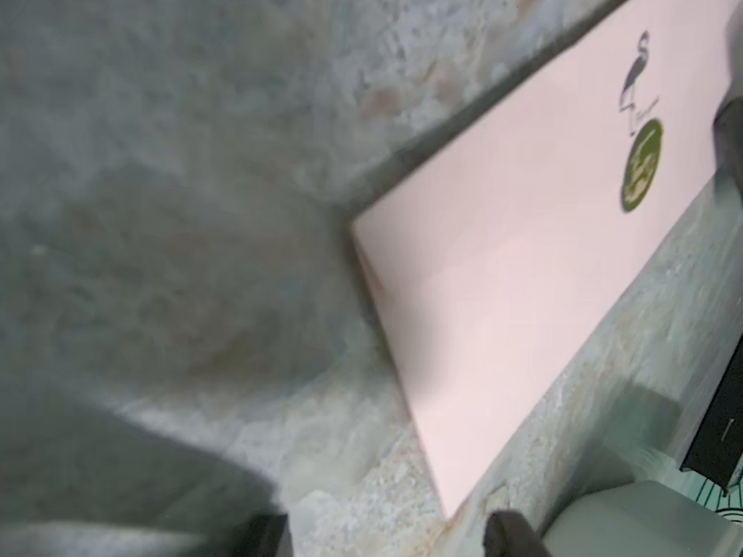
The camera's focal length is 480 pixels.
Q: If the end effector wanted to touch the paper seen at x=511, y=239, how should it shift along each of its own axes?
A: Right 32mm / up 36mm / forward 50mm.
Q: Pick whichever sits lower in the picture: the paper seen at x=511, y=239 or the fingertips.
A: The fingertips.
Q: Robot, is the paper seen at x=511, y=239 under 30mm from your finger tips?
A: No.
